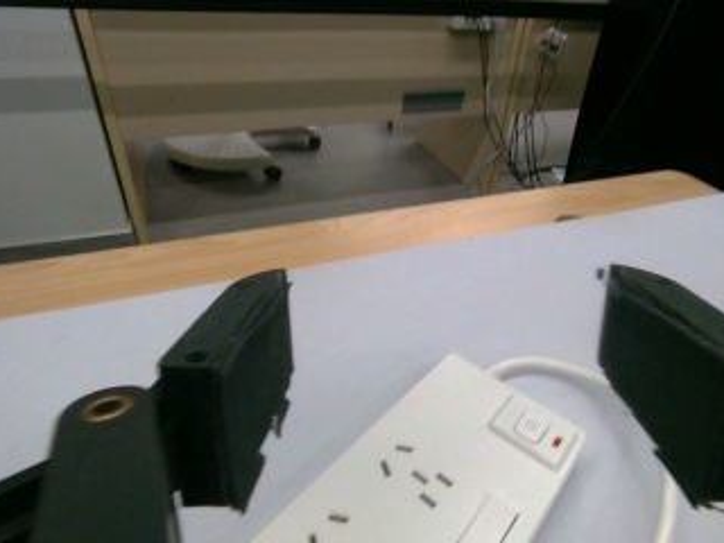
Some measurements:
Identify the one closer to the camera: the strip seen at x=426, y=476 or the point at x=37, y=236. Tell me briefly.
The strip seen at x=426, y=476 is nearer the lens.
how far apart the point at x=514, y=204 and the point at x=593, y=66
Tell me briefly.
About 111.4 centimeters, straight-line.
